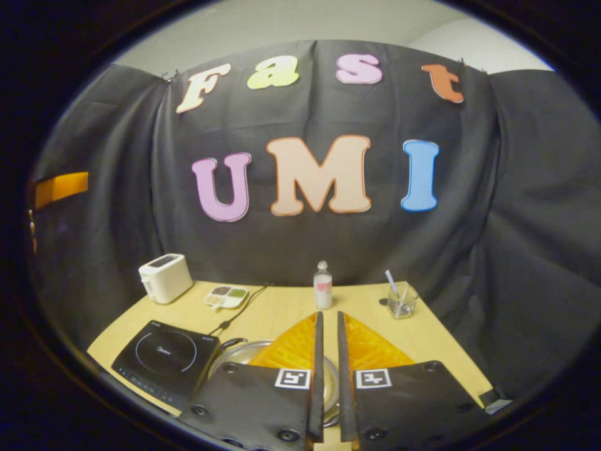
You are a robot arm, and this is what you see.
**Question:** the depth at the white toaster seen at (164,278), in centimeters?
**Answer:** I'd estimate 60.0 centimeters.

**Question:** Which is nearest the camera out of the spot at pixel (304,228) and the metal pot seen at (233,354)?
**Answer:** The metal pot seen at (233,354).

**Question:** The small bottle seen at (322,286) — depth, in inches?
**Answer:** It's roughly 24.9 inches from the lens.

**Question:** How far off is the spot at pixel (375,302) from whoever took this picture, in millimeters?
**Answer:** It's 654 millimeters away.

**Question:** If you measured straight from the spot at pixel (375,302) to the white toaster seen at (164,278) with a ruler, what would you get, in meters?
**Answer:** approx 0.792 meters

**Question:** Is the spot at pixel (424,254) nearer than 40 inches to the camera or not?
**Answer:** Yes.

